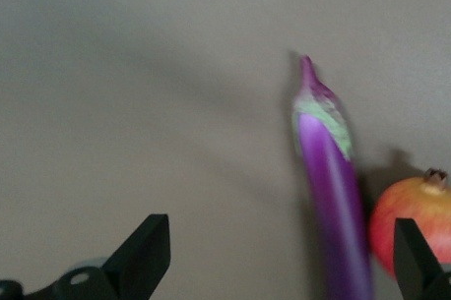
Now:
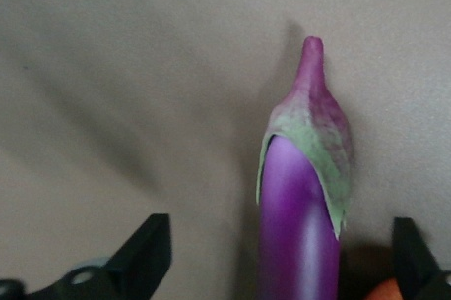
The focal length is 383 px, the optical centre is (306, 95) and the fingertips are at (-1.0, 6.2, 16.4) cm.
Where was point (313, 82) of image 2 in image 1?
[310, 79]
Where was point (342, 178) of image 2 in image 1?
[340, 126]
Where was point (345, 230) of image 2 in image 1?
[352, 156]
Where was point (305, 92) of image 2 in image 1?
[307, 86]
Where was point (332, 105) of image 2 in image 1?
[324, 89]
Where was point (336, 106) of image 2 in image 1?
[327, 89]
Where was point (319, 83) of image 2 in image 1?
[314, 79]
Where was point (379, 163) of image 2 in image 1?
[364, 116]
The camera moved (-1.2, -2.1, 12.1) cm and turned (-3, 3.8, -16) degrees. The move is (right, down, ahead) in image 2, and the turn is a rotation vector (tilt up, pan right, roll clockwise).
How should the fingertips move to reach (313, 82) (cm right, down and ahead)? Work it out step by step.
Same point in image 1: (310, 79)
Lens distortion: small
With the camera's turn undone = (310, 79) rotated by (3, -3.8, 16) degrees = (292, 57)
Shift in y = 57 - 82 = -25 px
Pixels from centre = 57 - 95 = -38 px
Depth = (focal length * move down - pixels from centre * move ahead) / shift = (383 * (-2.1) - (-38) * 12.1) / (-25) = (-804.3 - (-459.8)) / (-25) = -344.5 / (-25) = 13.8 cm
Right of the camera = (x - centre x) * depth / focal length = (313 - 306) * 13.8 / 383 = 0.3 cm
Down from the camera = (y - centre y) * depth / focal length = (82 - 95) * 13.8 / 383 = -0.5 cm
From the fingertips = (right, down, depth) - fingertips = (0.3, -0.5, 13.8) - (-1.0, 6.2, 16.4) = (1.3, -6.7, -2.6) cm
Between the fingers? no
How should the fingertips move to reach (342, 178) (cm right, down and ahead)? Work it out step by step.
Same point in image 1: (340, 126)
Lens distortion: small
With the camera's turn undone = (340, 126) rotated by (3, -3.8, 16) degrees = (308, 111)
Shift in y = 111 - 178 = -67 px
Pixels from centre = 111 - 95 = 16 px
Depth = (focal length * move down - pixels from centre * move ahead) / shift = (383 * (-2.1) - 16 * 12.1) / (-67) = (-804.3 - 193.6) / (-67) = -997.9 / (-67) = 14.9 cm
Right of the camera = (x - centre x) * depth / focal length = (342 - 306) * 14.9 / 383 = 1.4 cm
Down from the camera = (y - centre y) * depth / focal length = (178 - 95) * 14.9 / 383 = 3.2 cm
From the fingertips = (right, down, depth) - fingertips = (1.4, 3.2, 14.9) - (-1.0, 6.2, 16.4) = (2.4, -3.0, -1.5) cm
Between the fingers? no
